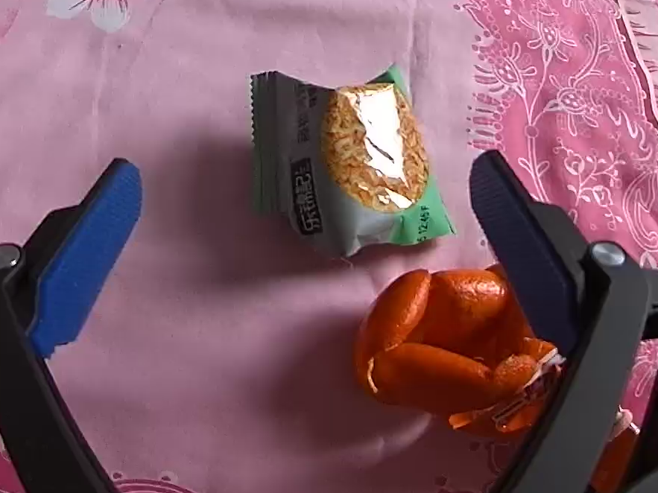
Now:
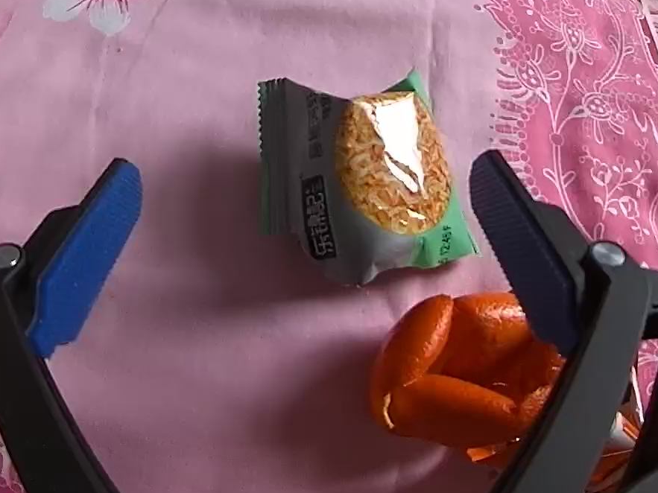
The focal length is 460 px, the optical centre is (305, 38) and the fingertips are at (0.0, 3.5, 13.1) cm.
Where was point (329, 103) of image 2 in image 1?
[316, 93]
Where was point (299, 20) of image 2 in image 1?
[288, 18]
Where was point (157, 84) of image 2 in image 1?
[156, 78]
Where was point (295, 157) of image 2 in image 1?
[285, 143]
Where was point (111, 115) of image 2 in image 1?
[113, 107]
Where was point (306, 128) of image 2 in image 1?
[295, 116]
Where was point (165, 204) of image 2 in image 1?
[164, 189]
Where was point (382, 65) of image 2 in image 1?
[367, 60]
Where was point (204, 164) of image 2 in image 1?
[201, 151]
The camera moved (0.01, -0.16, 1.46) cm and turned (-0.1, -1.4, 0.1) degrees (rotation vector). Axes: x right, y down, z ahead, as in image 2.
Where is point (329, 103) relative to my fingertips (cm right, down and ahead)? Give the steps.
In image 1: (316, 93)
Lens distortion: small
With the camera's turn undone = (316, 93) rotated by (0.1, 1.4, -0.1) degrees = (327, 92)
Disparity in y = 92 - 103 = -11 px
Pixels from centre = 92 - 38 = 54 px
Depth = (focal length * move down - pixels from centre * move ahead) / disparity = (460 * (-0.16) - 54 * 1.46) / (-11) = (-73.6 - 78.84) / (-11) = -152.44 / (-11) = 13.9 cm
Right of the camera = (x - centre x) * depth / focal length = (329 - 305) * 13.9 / 460 = 0.7 cm
Down from the camera = (y - centre y) * depth / focal length = (103 - 38) * 13.9 / 460 = 2.0 cm
Offset = (right, down, depth) - fingertips = (0.7, 2.0, 13.9) - (0.0, 3.5, 13.1) = (0.7, -1.5, 0.8) cm
Would closing now pinch that exact spot? maybe
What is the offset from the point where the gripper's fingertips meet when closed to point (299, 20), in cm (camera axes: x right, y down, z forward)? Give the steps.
In image 1: (288, 18)
Lens distortion: small
With the camera's turn undone = (288, 18) rotated by (0.1, 1.4, -0.1) degrees = (299, 17)
Disparity in y = 17 - 20 = -3 px, too small to triangulate
Depth by eye ~ 21.0 cm
Right of the camera = (x - centre x) * depth / focal length = (299 - 305) * 21.0 / 460 = -0.3 cm
Down from the camera = (y - centre y) * depth / focal length = (20 - 38) * 21.0 / 460 = -0.8 cm
Offset = (right, down, depth) - fingertips = (-0.3, -0.8, 21.0) - (0.0, 3.5, 13.1) = (-0.3, -4.3, 7.9) cm
Would closing now pinch that exact spot? no
